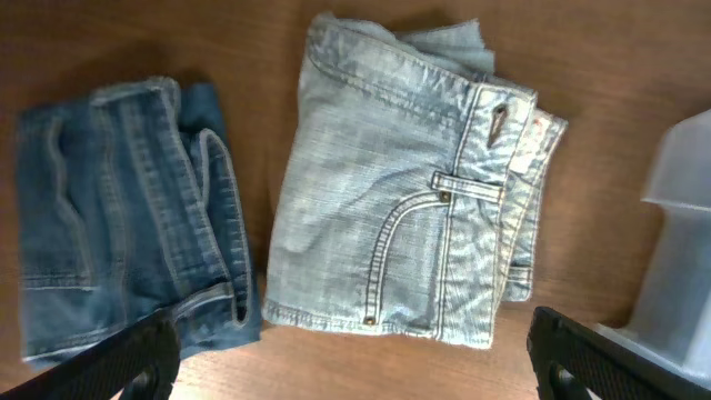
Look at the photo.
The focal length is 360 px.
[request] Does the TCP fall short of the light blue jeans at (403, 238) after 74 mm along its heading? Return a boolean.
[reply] True
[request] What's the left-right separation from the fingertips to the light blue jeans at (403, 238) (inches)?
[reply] right 1.4
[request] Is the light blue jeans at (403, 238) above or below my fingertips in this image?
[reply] Above
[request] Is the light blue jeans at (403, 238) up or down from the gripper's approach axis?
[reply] down
